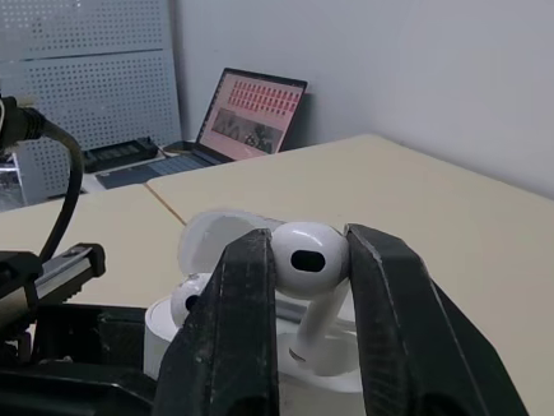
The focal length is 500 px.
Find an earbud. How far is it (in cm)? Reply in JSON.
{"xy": [310, 252], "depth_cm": 9.4}
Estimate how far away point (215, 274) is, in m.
0.077
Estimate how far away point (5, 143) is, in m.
0.144
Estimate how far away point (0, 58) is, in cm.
106.4
